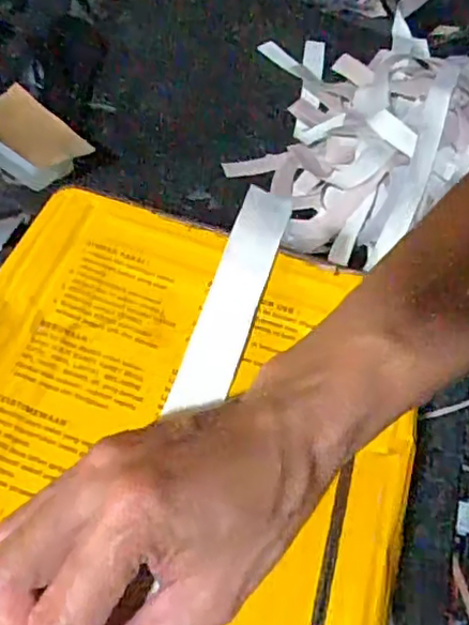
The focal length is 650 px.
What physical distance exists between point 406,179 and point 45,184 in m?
0.418

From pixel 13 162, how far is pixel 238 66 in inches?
14.10

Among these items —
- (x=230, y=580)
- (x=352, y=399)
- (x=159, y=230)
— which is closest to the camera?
(x=230, y=580)

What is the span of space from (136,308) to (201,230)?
0.061 meters

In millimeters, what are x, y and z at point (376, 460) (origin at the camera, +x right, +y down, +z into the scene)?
(67, 69, 323)

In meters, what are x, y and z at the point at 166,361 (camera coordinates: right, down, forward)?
(-0.035, 0.024, 0.339)

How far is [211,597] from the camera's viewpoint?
244 mm

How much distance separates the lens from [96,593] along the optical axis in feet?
0.725

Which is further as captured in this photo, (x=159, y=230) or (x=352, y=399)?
(x=159, y=230)

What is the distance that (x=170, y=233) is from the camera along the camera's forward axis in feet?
1.231

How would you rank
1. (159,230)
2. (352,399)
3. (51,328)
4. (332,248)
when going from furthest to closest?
1. (332,248)
2. (159,230)
3. (51,328)
4. (352,399)

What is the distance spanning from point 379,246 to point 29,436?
0.470 metres

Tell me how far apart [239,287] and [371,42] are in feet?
2.767

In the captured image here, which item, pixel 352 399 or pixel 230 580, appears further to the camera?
pixel 352 399

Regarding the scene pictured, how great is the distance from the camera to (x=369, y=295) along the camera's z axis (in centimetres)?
31.9

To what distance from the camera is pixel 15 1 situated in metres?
0.982

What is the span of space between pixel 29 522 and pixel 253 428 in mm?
88

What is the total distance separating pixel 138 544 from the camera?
0.226 m

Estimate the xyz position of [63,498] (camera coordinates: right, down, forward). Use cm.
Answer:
(-6.0, 6.5, 24.0)

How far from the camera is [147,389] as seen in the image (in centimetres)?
33.0

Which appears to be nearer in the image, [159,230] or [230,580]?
[230,580]

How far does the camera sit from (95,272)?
359mm

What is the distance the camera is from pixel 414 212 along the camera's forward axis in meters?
0.696
